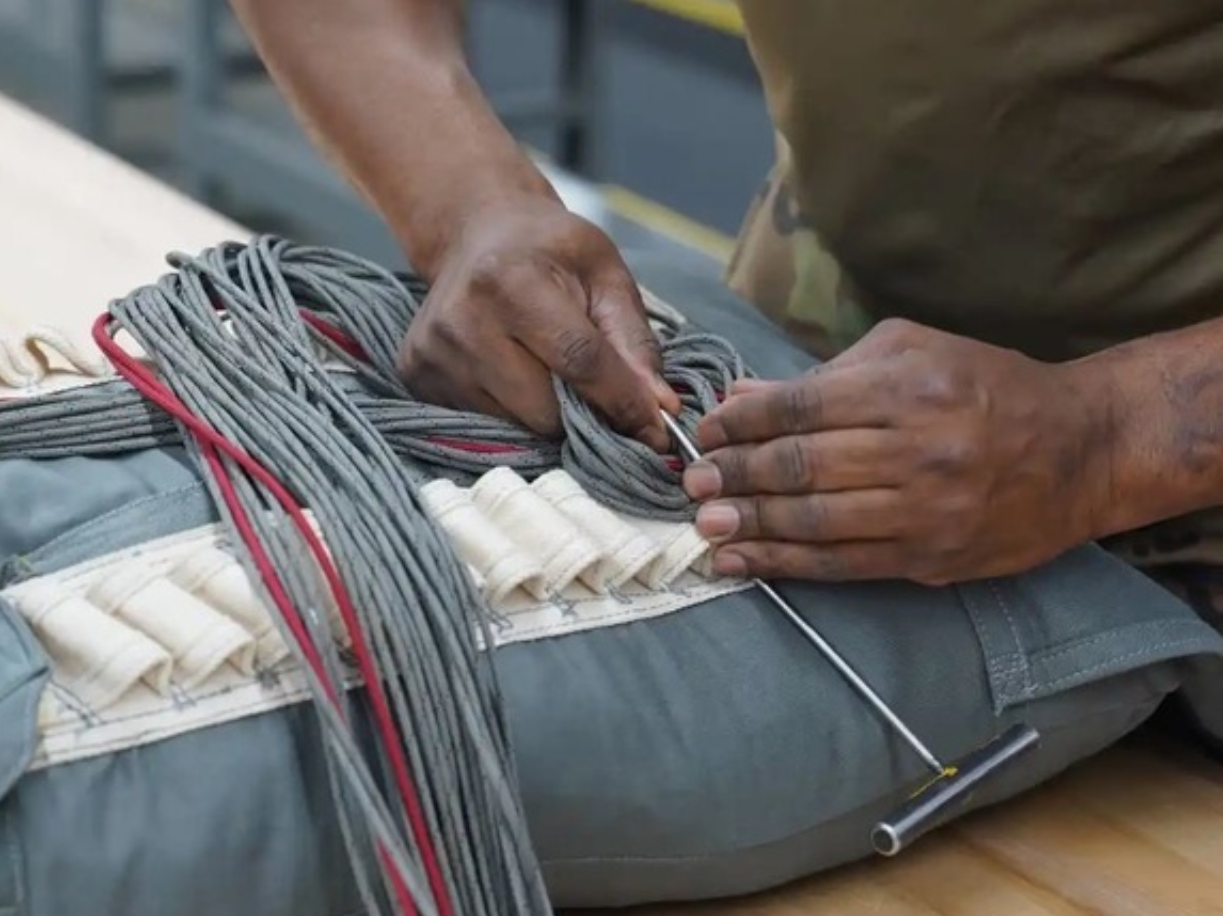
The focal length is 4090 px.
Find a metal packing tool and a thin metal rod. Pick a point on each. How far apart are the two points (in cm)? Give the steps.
Metal packing tool: pixel (946, 774), depth ≈ 153.4 cm
Thin metal rod: pixel (814, 633), depth ≈ 152.0 cm
Difference across the image ≈ 7.4 cm
Depth difference = 153.4 - 152.0 = 1.4 cm
Straight-line distance = √(difference across the image² + depth difference²) = √(7.4² + 1.4²) = 7.5 cm
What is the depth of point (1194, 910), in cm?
152.5
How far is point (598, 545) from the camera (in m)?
1.51
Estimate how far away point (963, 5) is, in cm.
167.7
